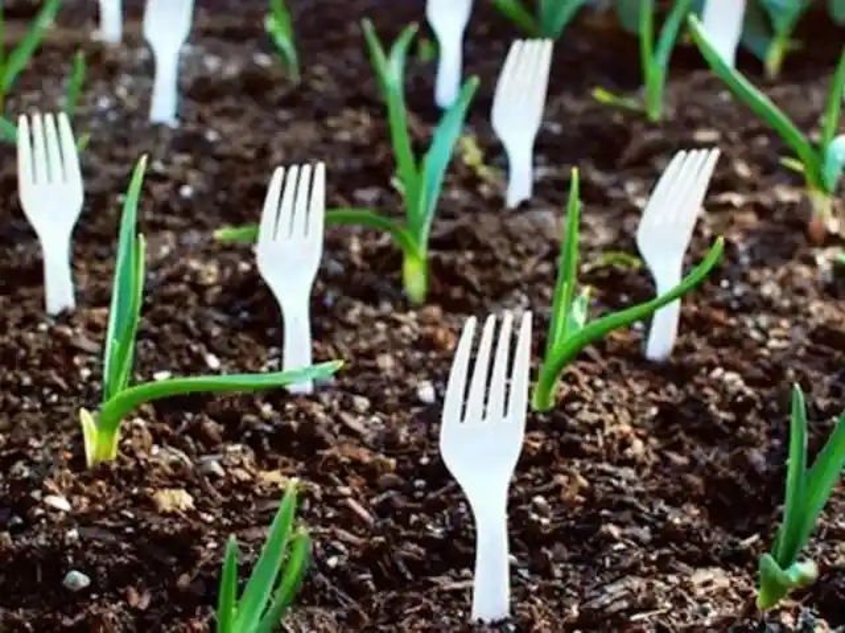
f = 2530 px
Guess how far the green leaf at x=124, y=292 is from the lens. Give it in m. 0.846 m
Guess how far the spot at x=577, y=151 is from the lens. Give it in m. 1.106 m
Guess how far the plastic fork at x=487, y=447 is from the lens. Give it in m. 0.765 m
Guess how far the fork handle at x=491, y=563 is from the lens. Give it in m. 0.778 m
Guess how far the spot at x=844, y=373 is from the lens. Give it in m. 0.932 m
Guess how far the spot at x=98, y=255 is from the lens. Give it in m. 0.997 m
